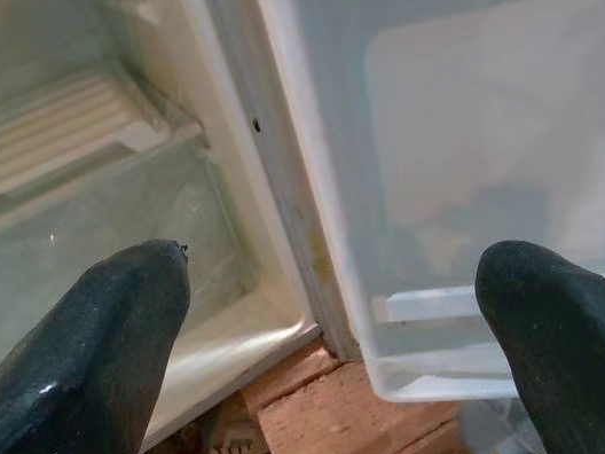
How far is the bricks @ (334, 422) from me, looking through this camera, in millimetres?
=> The range from the camera to the bricks @ (334, 422) is 491 millimetres.
Please report the distance between the lens and point (251, 306). Report lengths in millimetres.
=> In camera coordinates, point (251, 306) has a depth of 556 millimetres.
Check which of point (6, 388) and point (544, 72) is farther from the camera.
=> Of point (6, 388) and point (544, 72), the one with the larger depth is point (544, 72).
How far is point (81, 336) from where the picture was taken, in millimetres?
=> The z-distance from the camera to point (81, 336) is 63 millimetres.
